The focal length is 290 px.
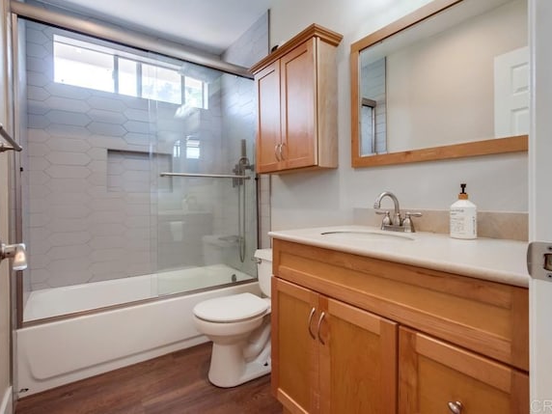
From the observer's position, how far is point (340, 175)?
1.74m

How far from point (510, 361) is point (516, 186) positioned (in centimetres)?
69

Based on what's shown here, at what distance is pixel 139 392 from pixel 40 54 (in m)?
2.68

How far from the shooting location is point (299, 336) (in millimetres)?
1236

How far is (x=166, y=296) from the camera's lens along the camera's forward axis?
2.11 meters

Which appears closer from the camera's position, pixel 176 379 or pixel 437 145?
pixel 437 145

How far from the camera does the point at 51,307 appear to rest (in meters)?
2.21

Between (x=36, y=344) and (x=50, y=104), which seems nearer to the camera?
(x=36, y=344)

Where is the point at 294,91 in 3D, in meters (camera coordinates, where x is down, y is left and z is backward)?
(-0.72, -0.12, -1.78)

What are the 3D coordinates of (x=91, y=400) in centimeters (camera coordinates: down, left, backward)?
(105, 100, -158)

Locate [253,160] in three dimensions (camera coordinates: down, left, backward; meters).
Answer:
(-0.41, 0.20, -2.57)

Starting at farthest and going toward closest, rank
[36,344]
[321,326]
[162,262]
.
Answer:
1. [162,262]
2. [36,344]
3. [321,326]

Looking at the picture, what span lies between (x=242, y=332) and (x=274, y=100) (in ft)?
4.87

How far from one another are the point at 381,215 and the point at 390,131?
1.43ft

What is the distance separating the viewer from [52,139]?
245cm

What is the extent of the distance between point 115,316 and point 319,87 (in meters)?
1.90

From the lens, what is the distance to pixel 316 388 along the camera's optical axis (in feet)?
3.75

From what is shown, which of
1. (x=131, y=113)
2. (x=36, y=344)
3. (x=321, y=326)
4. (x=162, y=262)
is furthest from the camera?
(x=131, y=113)

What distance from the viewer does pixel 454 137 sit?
47.9 inches

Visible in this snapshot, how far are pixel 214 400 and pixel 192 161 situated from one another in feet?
5.74

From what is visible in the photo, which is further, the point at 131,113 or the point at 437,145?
the point at 131,113

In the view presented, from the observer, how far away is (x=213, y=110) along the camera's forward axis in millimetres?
2618

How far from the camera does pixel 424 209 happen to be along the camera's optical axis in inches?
51.8
